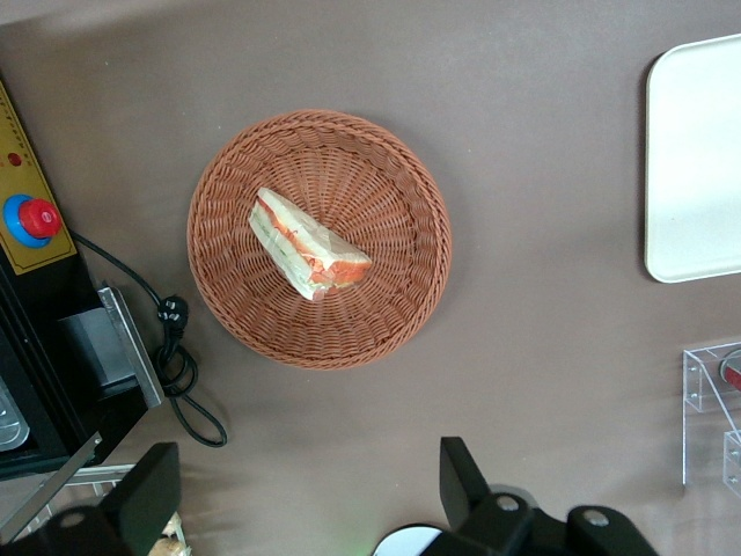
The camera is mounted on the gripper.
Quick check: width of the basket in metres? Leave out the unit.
0.293
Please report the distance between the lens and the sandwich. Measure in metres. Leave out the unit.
0.445
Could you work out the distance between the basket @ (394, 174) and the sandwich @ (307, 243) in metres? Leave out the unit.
0.131
